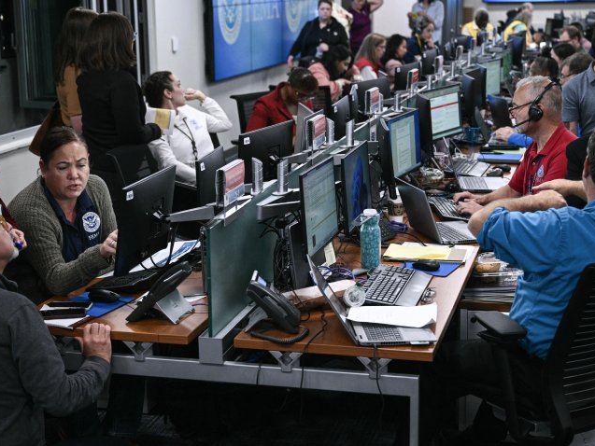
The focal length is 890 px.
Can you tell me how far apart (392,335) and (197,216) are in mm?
669

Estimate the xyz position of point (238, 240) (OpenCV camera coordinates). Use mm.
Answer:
(-182, 54, 2753)

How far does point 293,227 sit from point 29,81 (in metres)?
3.67

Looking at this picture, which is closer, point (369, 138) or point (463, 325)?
point (463, 325)

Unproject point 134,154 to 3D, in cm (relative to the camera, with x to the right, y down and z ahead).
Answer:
(-80, -34, 434)

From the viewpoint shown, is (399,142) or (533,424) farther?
(399,142)

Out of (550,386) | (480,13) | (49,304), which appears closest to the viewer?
(550,386)

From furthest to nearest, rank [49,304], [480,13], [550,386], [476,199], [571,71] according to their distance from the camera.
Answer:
[480,13] > [571,71] > [476,199] > [49,304] > [550,386]

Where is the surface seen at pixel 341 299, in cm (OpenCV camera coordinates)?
(14, 24, 283)

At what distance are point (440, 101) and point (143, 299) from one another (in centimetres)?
305

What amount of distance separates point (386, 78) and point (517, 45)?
440cm

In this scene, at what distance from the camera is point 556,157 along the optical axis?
3.96 meters

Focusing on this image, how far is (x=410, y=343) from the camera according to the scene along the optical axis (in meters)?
2.51

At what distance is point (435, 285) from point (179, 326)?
91 centimetres

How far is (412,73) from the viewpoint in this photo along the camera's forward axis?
557cm

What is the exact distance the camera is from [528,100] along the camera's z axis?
4156 mm

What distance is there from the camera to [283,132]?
13.0 ft

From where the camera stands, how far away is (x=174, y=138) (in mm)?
4924

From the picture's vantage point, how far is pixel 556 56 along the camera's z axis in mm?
7759

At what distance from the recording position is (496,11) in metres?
16.4

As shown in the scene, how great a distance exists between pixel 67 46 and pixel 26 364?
2.94 meters

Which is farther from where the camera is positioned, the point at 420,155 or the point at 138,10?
the point at 138,10

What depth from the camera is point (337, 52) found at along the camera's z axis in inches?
301
